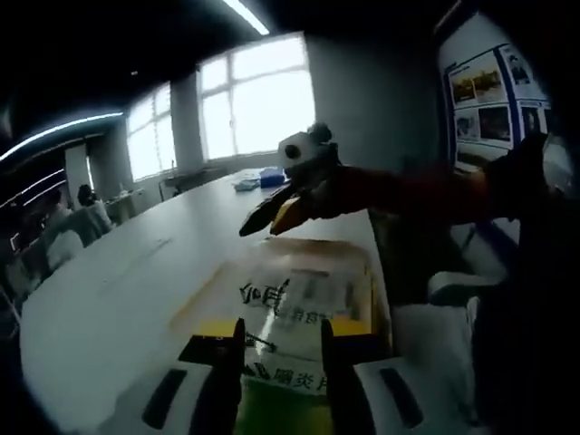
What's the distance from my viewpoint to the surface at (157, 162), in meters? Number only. 2.74
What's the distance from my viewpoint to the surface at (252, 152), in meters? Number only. 2.27
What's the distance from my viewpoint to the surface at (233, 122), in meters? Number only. 2.19
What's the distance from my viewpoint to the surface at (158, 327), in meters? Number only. 0.22
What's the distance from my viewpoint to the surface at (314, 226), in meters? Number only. 0.50
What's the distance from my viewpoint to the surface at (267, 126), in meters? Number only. 2.11
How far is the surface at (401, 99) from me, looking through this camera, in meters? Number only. 1.45
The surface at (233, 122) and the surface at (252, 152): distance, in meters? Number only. 0.53
